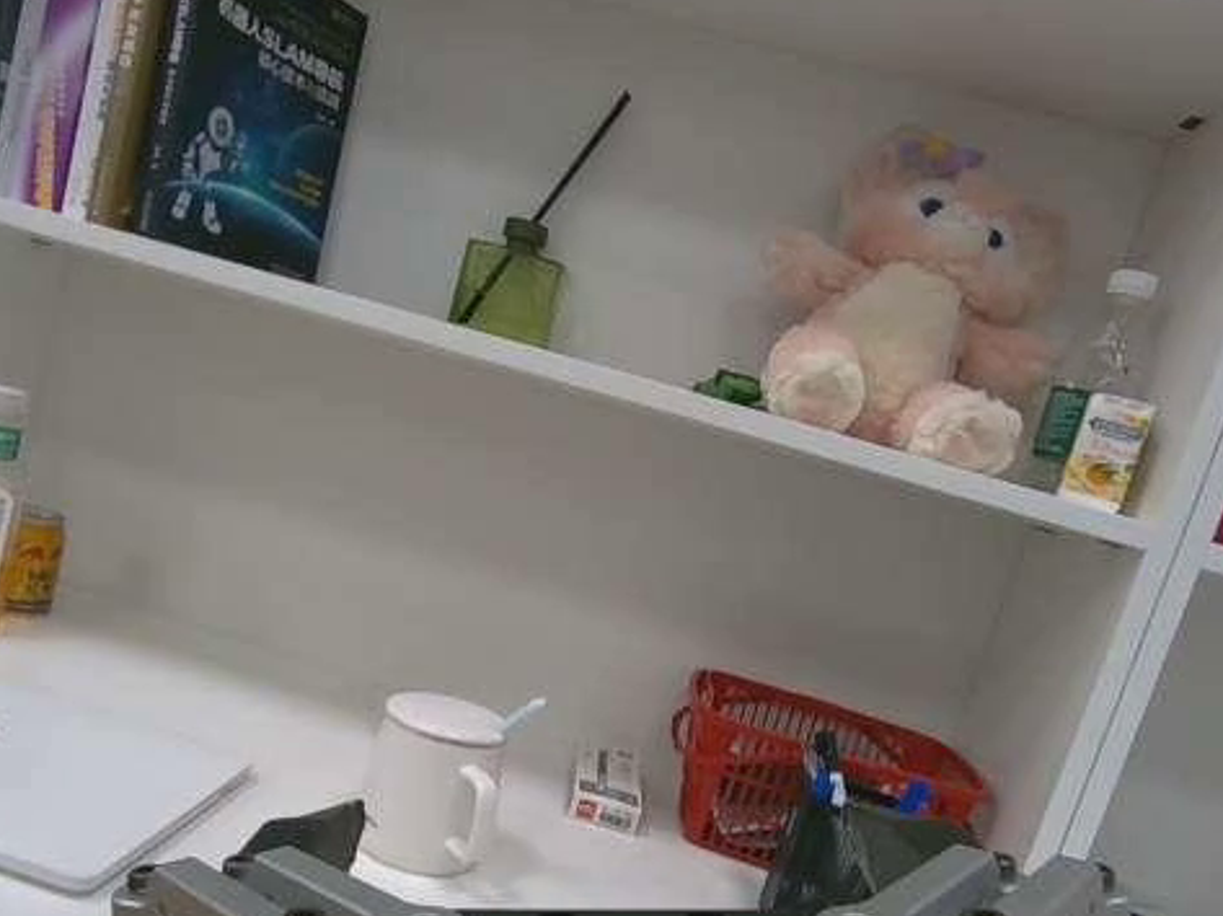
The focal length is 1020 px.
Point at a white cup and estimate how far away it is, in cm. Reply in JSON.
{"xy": [433, 774], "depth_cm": 61.7}
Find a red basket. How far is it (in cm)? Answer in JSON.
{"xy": [743, 749], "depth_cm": 77.3}
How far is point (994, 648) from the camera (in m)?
0.88
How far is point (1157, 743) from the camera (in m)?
0.90
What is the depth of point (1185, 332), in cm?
69.9
